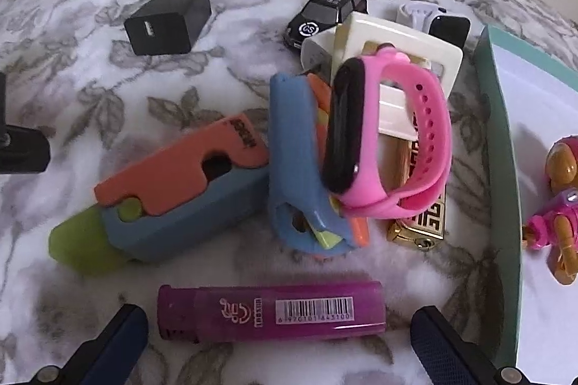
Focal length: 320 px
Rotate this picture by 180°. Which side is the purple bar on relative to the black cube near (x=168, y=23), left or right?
left

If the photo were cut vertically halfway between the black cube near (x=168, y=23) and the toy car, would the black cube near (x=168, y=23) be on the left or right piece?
left

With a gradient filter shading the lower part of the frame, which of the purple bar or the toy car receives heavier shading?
the purple bar

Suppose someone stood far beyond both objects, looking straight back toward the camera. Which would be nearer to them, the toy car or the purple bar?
the toy car

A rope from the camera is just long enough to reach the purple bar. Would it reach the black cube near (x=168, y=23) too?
no

